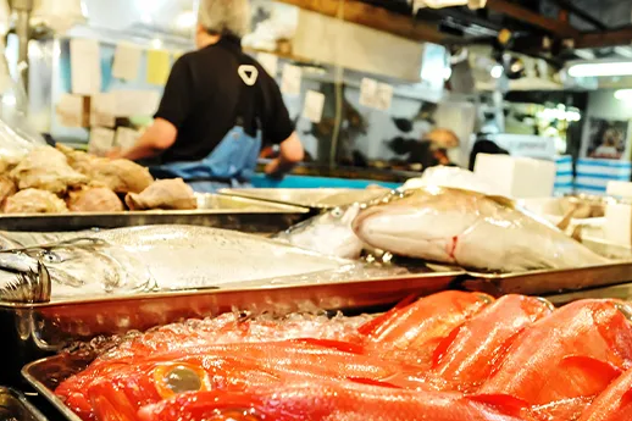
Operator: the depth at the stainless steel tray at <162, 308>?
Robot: 4.5 feet
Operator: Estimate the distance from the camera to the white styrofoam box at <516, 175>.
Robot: 9.8 feet
